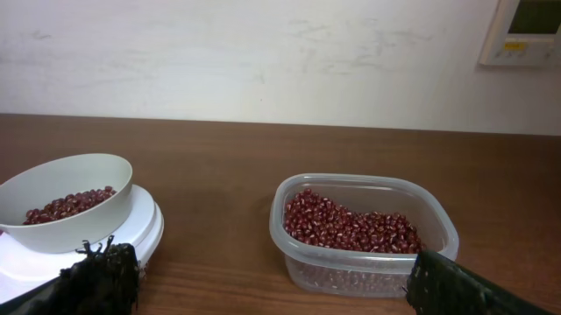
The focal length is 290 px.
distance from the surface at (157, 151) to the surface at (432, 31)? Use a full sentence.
Taking depth into account, the surface at (157, 151) and the surface at (432, 31) are 21.6 inches apart.
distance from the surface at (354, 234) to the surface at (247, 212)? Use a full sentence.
Taking depth into account, the surface at (354, 234) and the surface at (247, 212) are 5.8 inches apart.
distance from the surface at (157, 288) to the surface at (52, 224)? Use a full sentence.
Taking depth into account, the surface at (157, 288) and the surface at (52, 224) are 4.3 inches apart.
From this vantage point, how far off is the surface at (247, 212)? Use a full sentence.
From the viewpoint of this photo, the surface at (247, 212) is 14.7 inches away.
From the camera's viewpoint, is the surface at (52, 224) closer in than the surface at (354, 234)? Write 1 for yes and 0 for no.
1
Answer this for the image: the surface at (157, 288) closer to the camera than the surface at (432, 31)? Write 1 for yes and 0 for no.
1
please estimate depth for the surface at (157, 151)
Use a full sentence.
The distance from the camera to the surface at (157, 151) is 20.3 inches.
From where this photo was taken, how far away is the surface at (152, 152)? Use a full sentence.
In camera coordinates, the surface at (152, 152) has a depth of 20.2 inches.
